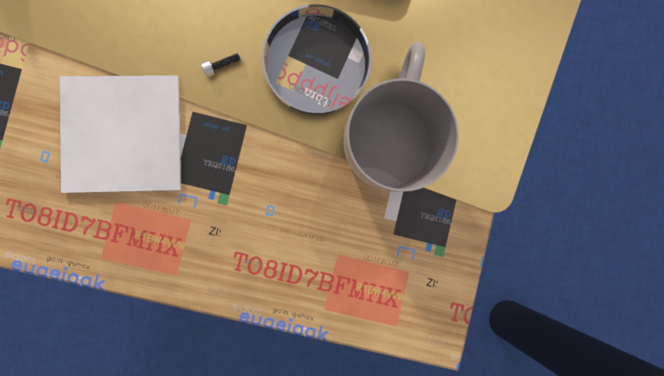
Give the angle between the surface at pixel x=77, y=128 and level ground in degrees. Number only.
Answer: 0
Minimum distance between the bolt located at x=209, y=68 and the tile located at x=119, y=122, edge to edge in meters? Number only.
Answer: 0.02
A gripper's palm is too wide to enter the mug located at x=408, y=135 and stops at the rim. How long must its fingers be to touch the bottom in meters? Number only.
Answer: 0.06
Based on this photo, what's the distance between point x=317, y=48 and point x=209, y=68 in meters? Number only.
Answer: 0.09
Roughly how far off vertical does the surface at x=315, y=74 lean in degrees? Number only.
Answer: 90
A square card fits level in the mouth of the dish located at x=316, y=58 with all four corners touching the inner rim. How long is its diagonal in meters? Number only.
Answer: 0.08
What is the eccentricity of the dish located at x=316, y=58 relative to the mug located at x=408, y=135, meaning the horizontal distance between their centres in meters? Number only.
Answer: 0.09
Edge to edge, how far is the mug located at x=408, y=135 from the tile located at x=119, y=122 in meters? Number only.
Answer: 0.13
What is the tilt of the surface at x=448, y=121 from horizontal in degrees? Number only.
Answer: 89
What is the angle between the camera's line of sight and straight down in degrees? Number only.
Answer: 4
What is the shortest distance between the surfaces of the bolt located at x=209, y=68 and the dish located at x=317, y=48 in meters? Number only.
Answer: 0.02
